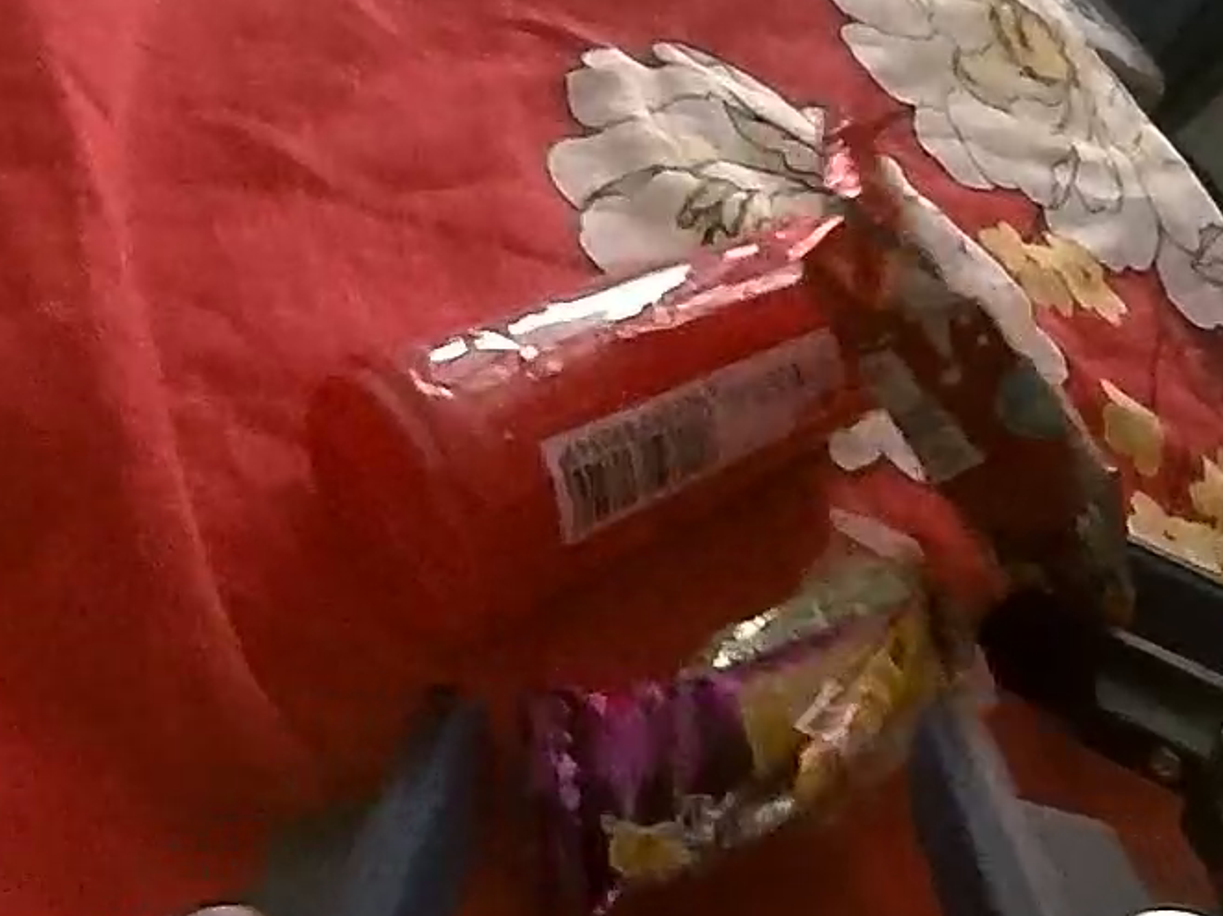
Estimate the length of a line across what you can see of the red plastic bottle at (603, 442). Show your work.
Real size: about 3.1 cm
Endpoints: (554, 301), (639, 544)
Apparent size = sqrt((639 - 554)^2 + (544 - 301)^2) = 257 px
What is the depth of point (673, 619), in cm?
14.6
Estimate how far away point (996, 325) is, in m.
0.14
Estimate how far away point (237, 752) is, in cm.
9.9
